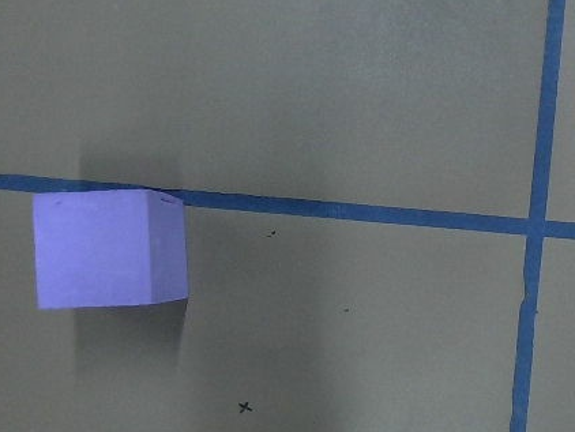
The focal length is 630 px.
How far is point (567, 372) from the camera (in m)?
0.386
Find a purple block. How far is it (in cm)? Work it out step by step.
Location: (111, 245)
Edge pixels: (36, 251), (184, 244)
Apparent span = √((184 - 36)² + (251 - 244)²) = 148 px
Physical span ≈ 7.8 cm
Distance = focal length × physical span / apparent span = 630 × 7.8 / 148 = 33.2 cm
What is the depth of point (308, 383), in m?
0.386
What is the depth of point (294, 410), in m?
0.386
